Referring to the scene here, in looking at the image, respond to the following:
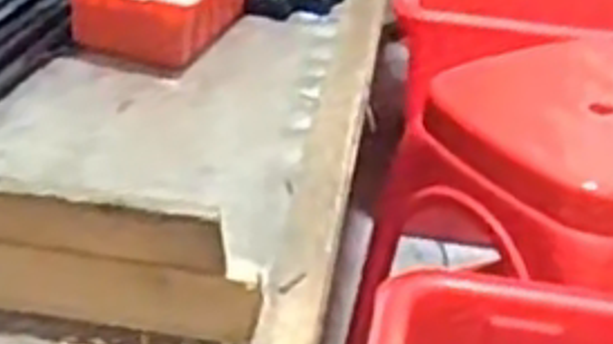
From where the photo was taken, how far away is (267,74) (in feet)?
2.924

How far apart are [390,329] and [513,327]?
142 millimetres

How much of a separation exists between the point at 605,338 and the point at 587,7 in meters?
0.867

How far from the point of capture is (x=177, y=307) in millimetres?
618

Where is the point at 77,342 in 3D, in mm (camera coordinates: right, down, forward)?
(-111, 83, 610)

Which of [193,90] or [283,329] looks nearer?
[283,329]

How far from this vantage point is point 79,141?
2.585 ft

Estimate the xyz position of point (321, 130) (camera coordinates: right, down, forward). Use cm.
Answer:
(0.9, -2.5, 77.7)

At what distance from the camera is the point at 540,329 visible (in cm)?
118.1

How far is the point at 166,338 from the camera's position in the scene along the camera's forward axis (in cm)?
62.0

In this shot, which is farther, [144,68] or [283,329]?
[144,68]

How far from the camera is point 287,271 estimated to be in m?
0.647

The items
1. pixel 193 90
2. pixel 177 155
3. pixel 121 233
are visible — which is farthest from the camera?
pixel 193 90

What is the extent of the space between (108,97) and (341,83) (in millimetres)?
157

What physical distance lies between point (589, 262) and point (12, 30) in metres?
0.605

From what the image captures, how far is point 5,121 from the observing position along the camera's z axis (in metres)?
0.806

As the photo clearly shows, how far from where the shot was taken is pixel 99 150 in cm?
78.0

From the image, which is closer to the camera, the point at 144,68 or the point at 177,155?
the point at 177,155

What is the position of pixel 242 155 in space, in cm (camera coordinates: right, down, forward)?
(-4.0, -1.0, 78.6)

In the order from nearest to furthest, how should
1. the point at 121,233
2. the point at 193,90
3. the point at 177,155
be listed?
the point at 121,233 → the point at 177,155 → the point at 193,90

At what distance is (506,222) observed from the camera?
124.6 cm

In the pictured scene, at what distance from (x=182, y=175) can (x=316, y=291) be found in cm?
16.2

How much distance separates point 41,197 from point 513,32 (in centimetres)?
118.2
